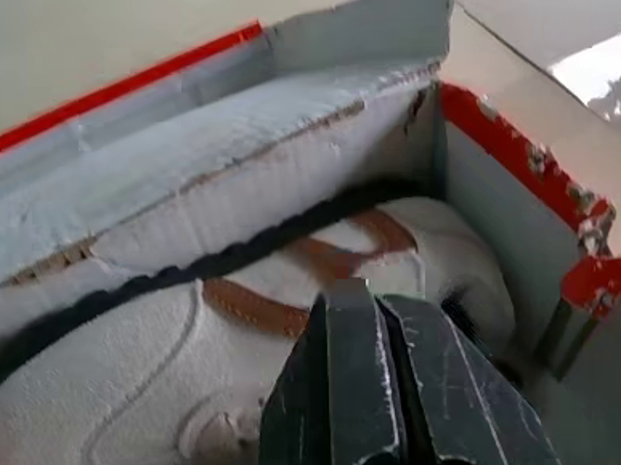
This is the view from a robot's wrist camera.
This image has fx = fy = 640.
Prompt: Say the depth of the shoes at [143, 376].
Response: About 0.136 meters

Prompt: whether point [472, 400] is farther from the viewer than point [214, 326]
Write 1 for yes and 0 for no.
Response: 0

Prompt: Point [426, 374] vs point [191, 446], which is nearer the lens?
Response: Point [426, 374]

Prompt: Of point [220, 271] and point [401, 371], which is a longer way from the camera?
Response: Point [220, 271]

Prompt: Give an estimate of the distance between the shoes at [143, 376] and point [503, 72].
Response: About 0.210 meters

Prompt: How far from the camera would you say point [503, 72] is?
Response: About 0.277 meters

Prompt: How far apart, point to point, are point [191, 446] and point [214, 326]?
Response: About 0.028 meters

